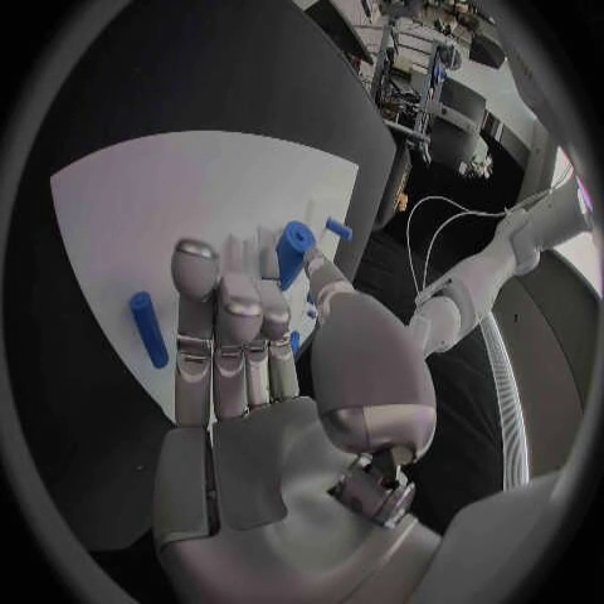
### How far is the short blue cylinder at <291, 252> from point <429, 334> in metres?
0.274 metres

